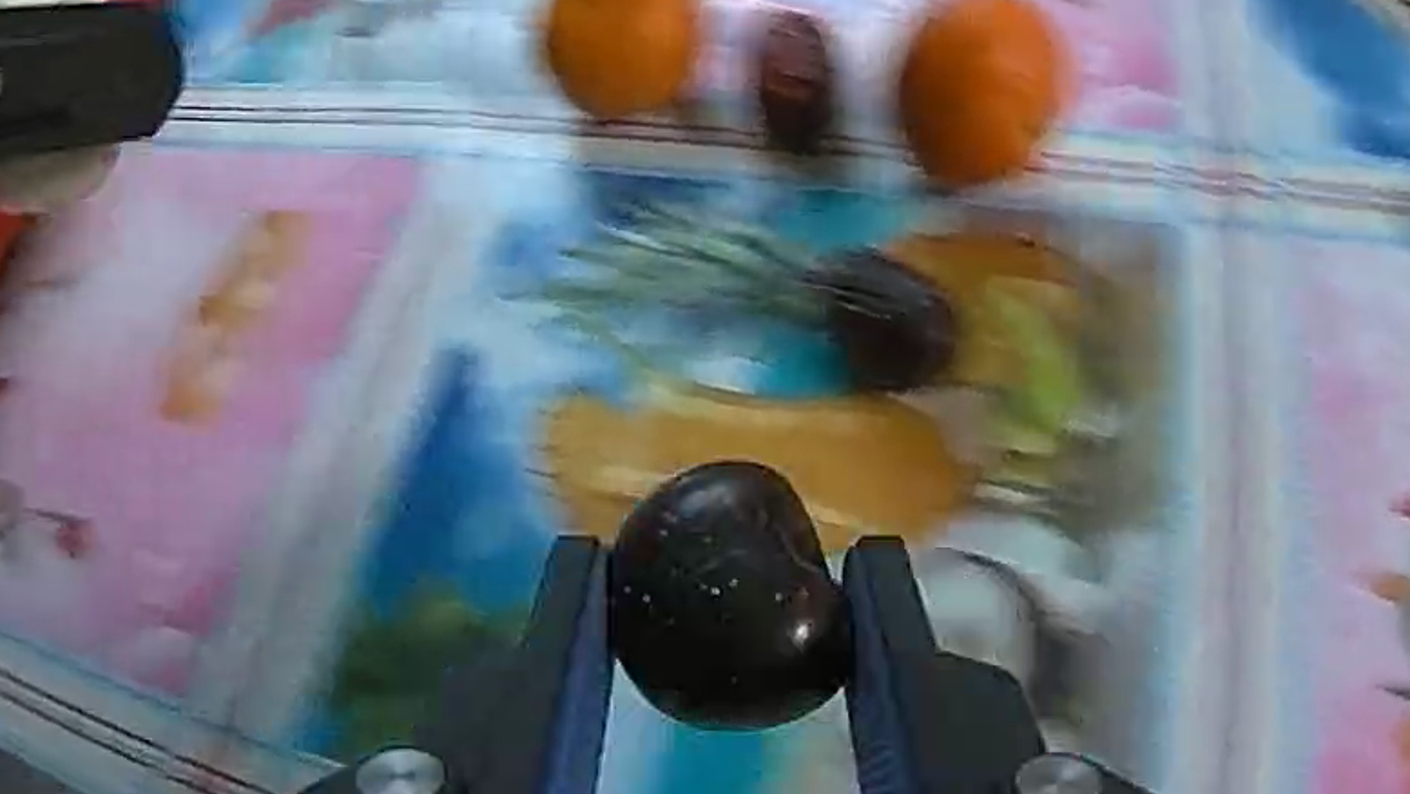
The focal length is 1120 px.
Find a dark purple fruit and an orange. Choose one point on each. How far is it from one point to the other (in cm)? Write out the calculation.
Dark purple fruit: at (727, 608), depth ≈ 10.7 cm
Orange: at (979, 93), depth ≈ 17.4 cm
Gap across the image ≈ 7.5 cm
Depth gap = 17.4 − 10.7 = 6.7 cm
Straight-line distance = √(gap across the image² + depth gap²) = √(7.5² + 6.7²) = 10.1 cm
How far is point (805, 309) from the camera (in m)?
0.186
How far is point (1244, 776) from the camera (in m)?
0.127
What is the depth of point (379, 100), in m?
0.236
